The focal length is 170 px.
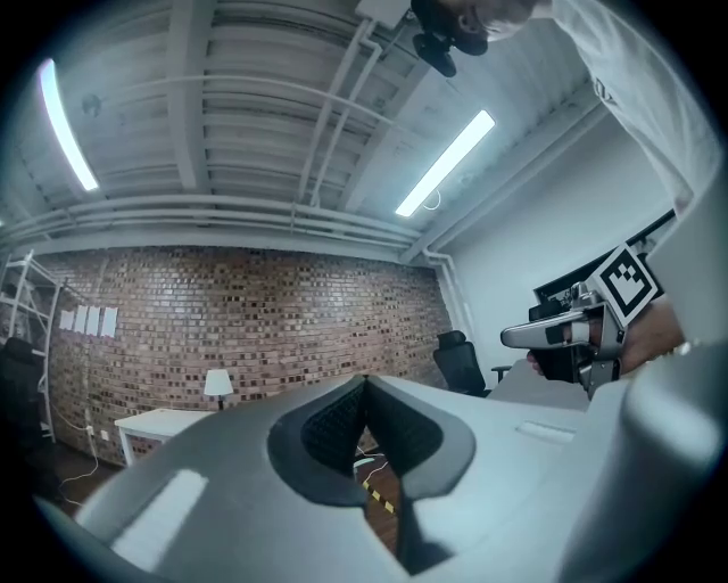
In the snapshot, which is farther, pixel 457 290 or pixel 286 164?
pixel 457 290

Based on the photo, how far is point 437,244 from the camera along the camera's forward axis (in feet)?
7.79

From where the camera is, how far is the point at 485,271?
2.16 meters

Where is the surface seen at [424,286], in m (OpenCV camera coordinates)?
(1.012, -0.038, 2.754)

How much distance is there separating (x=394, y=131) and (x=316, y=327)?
195.8 cm

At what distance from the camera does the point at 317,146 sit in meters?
1.36

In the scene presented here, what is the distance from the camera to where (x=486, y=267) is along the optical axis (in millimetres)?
2145

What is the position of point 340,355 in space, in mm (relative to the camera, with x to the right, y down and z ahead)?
(-242, 698, 1694)

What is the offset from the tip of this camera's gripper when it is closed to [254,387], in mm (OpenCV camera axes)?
(-961, 809, 1104)

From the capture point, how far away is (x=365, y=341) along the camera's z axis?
6.197 feet

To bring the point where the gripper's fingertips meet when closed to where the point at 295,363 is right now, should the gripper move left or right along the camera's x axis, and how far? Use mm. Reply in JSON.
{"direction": "left", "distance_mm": 652}

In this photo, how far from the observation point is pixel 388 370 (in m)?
1.86

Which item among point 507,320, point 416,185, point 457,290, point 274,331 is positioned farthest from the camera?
point 457,290

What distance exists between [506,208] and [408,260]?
64.07 inches

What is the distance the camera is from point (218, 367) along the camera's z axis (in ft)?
3.73

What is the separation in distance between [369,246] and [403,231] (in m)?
0.56

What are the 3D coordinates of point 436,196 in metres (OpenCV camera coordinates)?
(1.042, -1.333, 2.190)

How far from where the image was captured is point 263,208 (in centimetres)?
175.9

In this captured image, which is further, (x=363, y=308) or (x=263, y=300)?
(x=363, y=308)

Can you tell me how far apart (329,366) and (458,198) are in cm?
284.1

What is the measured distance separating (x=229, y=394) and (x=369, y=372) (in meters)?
1.37

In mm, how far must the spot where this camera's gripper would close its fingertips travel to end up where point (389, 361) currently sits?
2004

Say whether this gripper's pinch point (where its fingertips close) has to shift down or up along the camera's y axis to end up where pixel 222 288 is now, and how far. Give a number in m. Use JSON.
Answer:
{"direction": "up", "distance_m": 0.053}

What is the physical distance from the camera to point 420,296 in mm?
2597

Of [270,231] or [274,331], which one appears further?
[270,231]

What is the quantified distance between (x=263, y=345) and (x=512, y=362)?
9.652 feet

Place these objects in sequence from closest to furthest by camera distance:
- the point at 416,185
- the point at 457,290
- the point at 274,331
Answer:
1. the point at 416,185
2. the point at 274,331
3. the point at 457,290
